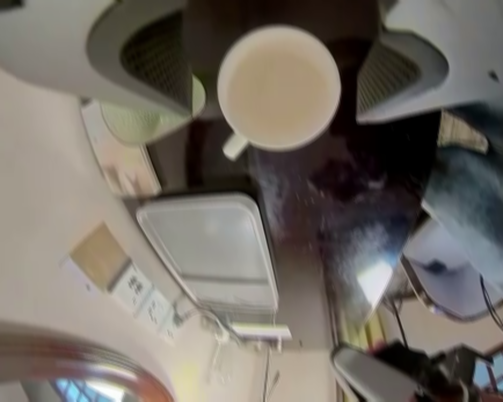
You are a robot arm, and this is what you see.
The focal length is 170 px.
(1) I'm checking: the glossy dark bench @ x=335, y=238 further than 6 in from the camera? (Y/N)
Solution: Y.
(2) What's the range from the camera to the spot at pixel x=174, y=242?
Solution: 13.3 in, roughly.
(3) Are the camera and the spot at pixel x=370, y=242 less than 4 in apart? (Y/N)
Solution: N.
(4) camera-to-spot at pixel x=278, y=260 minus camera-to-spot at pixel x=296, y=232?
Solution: Around 1.7 in, I think.
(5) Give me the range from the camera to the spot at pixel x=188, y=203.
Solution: 10.4 in or so.
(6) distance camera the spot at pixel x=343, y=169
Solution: About 8.1 in from the camera.
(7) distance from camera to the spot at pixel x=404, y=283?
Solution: I'd estimate 48.7 in.
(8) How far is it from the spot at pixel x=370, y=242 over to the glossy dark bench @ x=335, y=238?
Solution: Roughly 2.6 in in a straight line.
